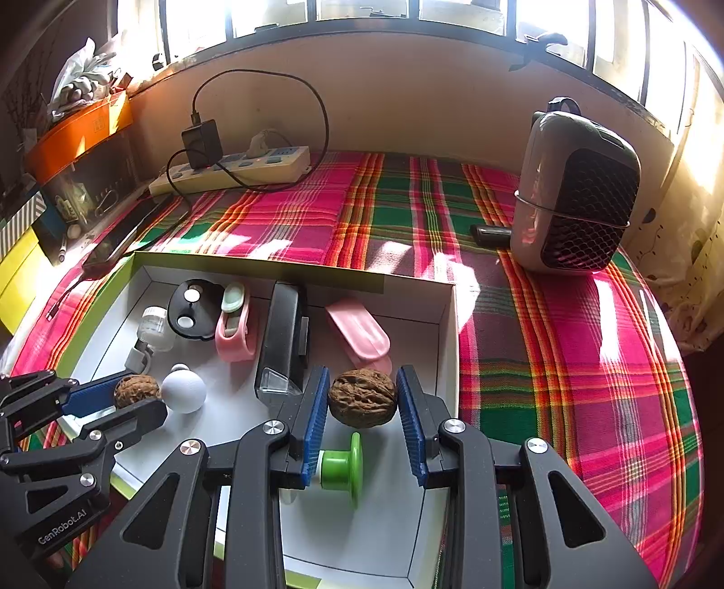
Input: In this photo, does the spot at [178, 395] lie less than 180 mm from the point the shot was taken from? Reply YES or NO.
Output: YES
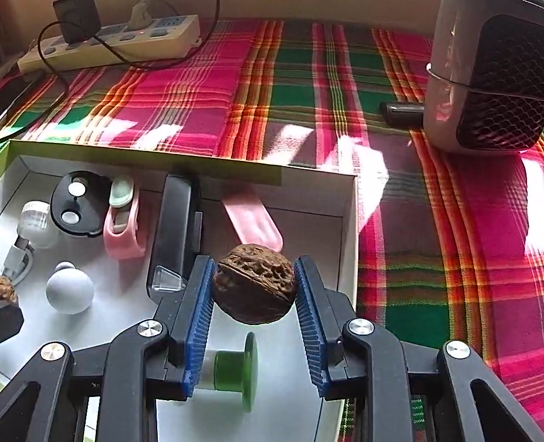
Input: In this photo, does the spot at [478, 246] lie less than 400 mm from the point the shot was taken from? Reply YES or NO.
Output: YES
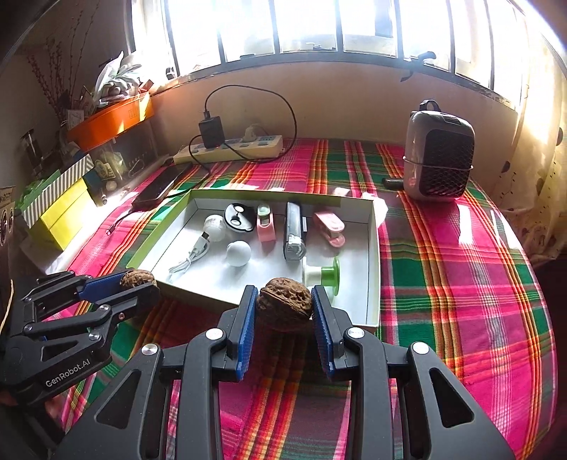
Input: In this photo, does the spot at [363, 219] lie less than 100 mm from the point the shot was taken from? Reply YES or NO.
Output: NO
